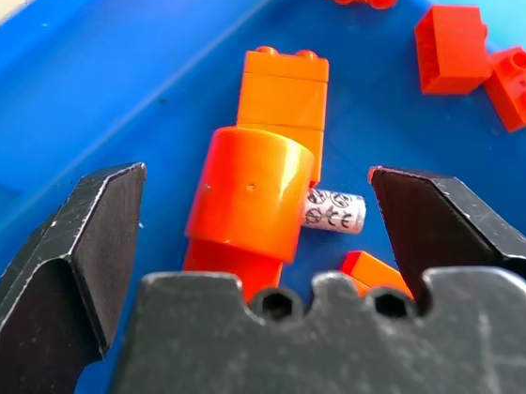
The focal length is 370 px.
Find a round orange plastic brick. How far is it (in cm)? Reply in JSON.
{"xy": [249, 193], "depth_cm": 9.6}
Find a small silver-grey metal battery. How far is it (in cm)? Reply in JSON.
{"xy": [335, 209], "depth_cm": 12.5}
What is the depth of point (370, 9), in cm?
16.2
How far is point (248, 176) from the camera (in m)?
0.097
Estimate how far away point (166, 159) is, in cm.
14.4
